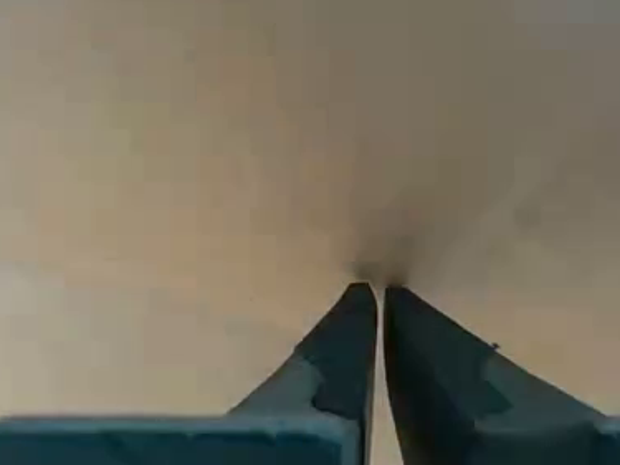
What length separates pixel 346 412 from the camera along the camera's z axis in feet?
0.195

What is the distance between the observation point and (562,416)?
57 millimetres

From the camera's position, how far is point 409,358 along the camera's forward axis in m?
0.080

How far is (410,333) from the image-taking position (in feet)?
0.267

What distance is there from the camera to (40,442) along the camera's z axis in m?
0.035
